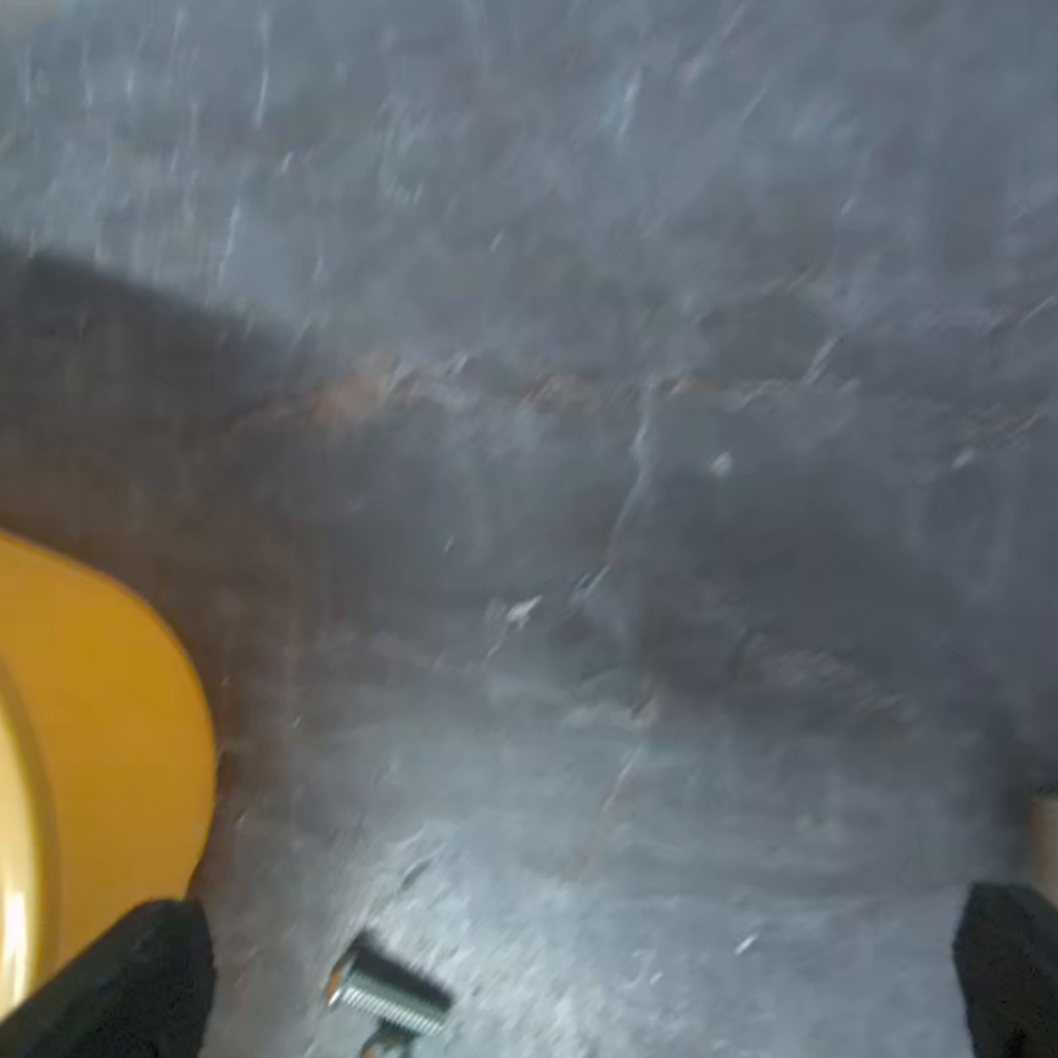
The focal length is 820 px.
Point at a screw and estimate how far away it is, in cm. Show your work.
Pixel: (360, 989)
Edges: (331, 974), (448, 1008)
Apparent size = sqrt((448 - 331)^2 + (1008 - 974)^2) = 122 px
True size: about 2.5 cm
Distance = focal length * true size / apparent size = 820 * 2.5 / 122 = 16.8 cm
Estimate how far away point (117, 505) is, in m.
0.177
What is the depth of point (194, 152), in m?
0.178
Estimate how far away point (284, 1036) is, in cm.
16.7
